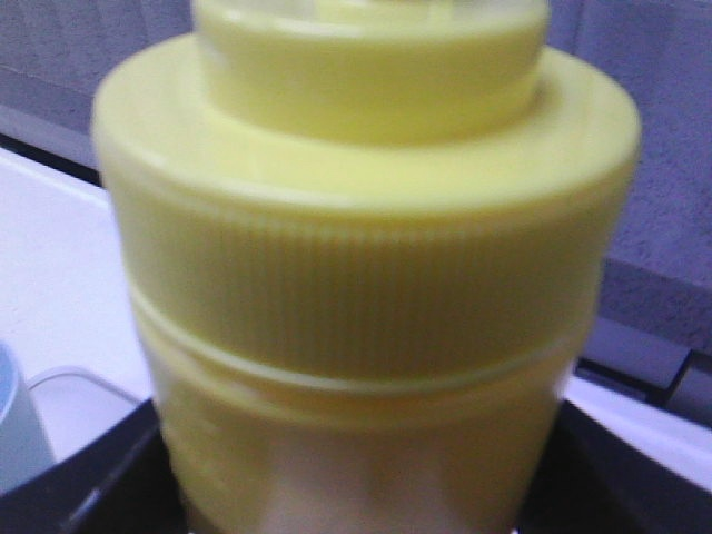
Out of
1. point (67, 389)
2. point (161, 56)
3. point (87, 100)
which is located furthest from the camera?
point (87, 100)

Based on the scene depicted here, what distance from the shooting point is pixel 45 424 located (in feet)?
0.864

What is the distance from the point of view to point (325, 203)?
4.7 cm

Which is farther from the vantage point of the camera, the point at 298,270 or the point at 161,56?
the point at 161,56

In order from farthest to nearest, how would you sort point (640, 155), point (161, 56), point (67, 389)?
1. point (640, 155)
2. point (67, 389)
3. point (161, 56)

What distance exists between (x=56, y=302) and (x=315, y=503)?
1.229 feet

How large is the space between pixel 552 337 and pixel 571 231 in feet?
0.057

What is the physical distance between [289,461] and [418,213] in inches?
1.28

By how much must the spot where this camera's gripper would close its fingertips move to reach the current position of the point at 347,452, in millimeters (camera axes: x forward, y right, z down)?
(-57, -4, -10)

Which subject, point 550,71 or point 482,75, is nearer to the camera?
point 482,75

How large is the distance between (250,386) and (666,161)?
1.001 feet

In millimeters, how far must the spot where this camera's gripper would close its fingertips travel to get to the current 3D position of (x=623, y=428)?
253

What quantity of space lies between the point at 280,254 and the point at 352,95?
17 mm

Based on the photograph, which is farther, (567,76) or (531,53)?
(567,76)

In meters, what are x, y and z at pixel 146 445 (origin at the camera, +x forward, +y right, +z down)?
(0.072, -0.027, 0.025)

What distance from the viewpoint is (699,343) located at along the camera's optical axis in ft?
0.908

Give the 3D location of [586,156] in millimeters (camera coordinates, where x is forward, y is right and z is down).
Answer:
(61, 26, -11)

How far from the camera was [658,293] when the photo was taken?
0.273 m

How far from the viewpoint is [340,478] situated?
0.062 meters

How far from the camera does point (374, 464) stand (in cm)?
6.1

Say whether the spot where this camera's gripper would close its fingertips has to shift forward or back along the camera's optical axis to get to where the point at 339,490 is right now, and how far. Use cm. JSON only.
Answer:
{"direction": "back", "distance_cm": 5.3}

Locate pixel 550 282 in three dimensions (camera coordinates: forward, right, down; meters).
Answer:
(0.063, 0.023, 0.003)

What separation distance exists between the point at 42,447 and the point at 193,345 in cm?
17.8

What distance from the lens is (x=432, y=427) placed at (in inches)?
2.37

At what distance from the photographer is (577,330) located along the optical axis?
85 millimetres

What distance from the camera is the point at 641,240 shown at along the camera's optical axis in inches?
11.38

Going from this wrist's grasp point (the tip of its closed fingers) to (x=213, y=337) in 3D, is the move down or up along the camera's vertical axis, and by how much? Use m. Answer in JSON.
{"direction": "up", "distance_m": 0.023}
